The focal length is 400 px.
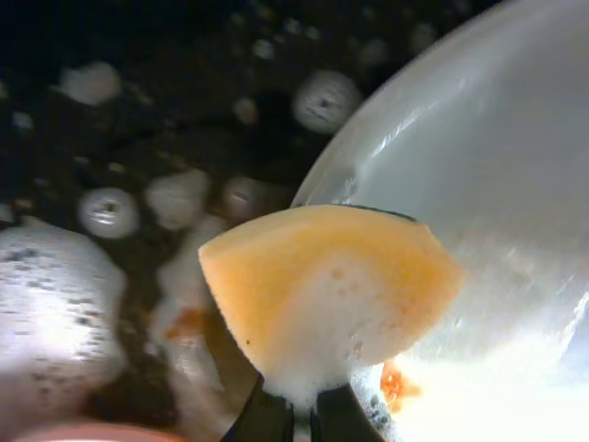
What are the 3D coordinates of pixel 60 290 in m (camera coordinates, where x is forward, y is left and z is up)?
(0.146, 0.085, -0.025)

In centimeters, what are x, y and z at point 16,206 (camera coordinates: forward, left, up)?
(13.8, 9.5, 0.5)

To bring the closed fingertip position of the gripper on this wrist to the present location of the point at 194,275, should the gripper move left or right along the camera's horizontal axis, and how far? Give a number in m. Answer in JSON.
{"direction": "left", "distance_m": 0.038}

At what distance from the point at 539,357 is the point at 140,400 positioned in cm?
15.0

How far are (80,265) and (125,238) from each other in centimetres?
1.9

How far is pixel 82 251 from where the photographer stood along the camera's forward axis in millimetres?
143

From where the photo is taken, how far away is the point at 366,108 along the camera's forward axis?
0.130 metres

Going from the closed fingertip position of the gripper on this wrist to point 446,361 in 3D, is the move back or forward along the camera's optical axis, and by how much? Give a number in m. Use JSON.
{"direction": "forward", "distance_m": 0.039}

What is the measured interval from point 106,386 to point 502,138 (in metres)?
0.168

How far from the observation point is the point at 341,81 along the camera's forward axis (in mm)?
133

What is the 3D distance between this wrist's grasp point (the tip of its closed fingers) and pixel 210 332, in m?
0.067

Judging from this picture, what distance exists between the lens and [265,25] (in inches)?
5.06

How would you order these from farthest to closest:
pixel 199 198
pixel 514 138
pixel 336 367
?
pixel 199 198, pixel 514 138, pixel 336 367

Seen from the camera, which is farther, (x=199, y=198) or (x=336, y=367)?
(x=199, y=198)

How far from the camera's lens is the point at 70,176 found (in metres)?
0.137

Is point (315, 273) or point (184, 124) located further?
point (184, 124)

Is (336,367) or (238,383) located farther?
(238,383)

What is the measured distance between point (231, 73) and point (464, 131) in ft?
0.251

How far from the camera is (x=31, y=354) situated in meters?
0.151

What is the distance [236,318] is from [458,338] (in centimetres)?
8.9

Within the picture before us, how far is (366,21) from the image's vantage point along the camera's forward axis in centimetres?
13.0

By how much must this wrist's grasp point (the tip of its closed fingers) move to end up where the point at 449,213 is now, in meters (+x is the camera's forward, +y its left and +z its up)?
(0.031, -0.048, 0.037)

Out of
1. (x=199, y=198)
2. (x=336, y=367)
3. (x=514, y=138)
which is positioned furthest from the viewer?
(x=199, y=198)

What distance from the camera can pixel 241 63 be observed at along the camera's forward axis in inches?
5.15

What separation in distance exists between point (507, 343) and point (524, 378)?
1.6cm

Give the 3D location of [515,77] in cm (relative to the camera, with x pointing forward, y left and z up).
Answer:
(11.5, -6.5, 4.2)

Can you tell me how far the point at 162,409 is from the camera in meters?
0.160
